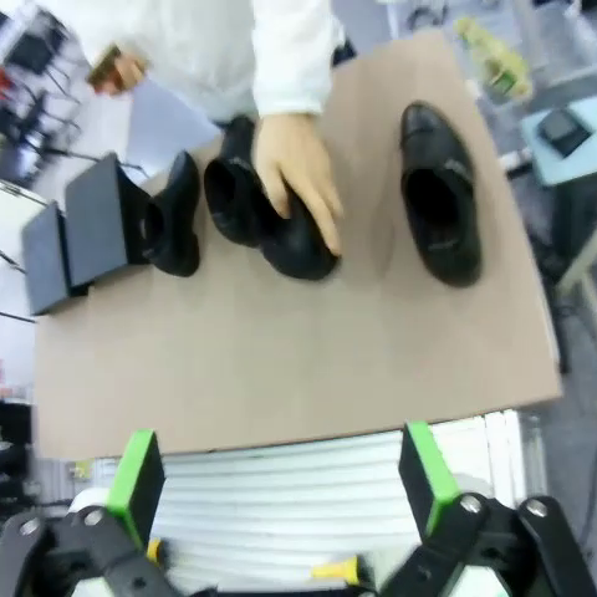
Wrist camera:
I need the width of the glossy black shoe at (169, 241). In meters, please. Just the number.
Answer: 0.09
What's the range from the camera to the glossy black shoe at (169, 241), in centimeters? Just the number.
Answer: 75
